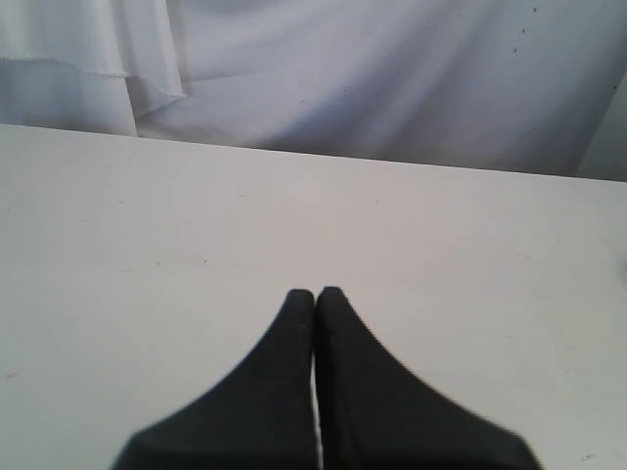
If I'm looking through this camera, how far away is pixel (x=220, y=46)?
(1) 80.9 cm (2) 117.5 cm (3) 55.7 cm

(1) 80.9 cm

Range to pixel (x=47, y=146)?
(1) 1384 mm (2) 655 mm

(2) 655 mm

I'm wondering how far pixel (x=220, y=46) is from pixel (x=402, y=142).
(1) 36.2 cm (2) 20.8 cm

(1) 36.2 cm

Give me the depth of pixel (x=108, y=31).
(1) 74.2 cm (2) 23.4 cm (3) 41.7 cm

(1) 74.2 cm

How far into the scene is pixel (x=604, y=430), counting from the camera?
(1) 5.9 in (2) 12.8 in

(2) 12.8 in

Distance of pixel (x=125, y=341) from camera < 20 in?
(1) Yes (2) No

(1) Yes

